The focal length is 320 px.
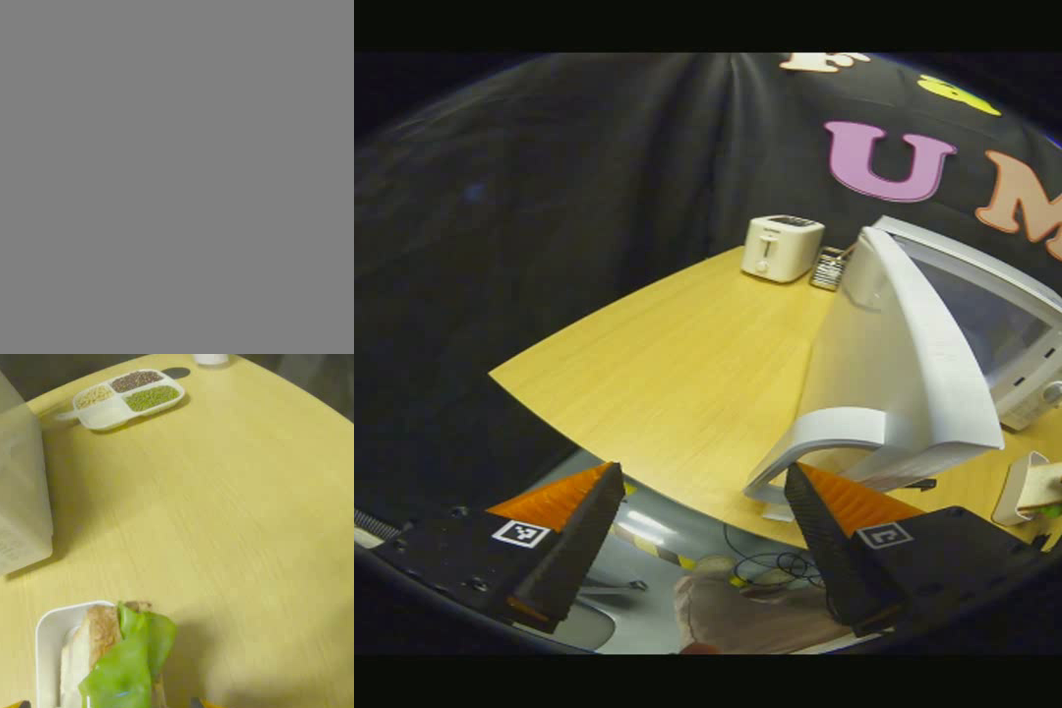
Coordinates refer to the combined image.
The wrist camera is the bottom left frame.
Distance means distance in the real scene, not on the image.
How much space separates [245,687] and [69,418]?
0.436 metres

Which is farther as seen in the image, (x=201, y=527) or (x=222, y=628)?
(x=201, y=527)

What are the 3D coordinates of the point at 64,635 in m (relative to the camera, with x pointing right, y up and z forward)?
(-0.082, -0.086, 0.207)

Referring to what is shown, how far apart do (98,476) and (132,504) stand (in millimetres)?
68

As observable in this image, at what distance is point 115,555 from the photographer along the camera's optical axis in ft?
0.907

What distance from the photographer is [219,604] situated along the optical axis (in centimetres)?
23.4

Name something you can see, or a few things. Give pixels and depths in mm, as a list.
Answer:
- divided dish [128,398]: 410 mm
- table [311,543]: 251 mm
- food [115,699]: 93 mm
- tray [49,659]: 190 mm

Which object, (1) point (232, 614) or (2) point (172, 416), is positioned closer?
(1) point (232, 614)

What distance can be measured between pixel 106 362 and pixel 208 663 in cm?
60.0

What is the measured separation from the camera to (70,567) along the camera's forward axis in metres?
0.277

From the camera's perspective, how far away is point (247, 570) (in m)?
0.247

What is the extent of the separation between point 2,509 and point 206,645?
0.626 feet

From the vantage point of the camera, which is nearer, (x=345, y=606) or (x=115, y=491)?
(x=345, y=606)

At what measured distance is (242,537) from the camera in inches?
10.45

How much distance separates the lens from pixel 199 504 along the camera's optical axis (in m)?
0.293

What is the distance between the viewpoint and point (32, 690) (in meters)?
0.210

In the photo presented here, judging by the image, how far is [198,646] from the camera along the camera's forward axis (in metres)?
0.217

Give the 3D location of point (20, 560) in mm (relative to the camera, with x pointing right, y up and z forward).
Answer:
(-143, -27, 261)
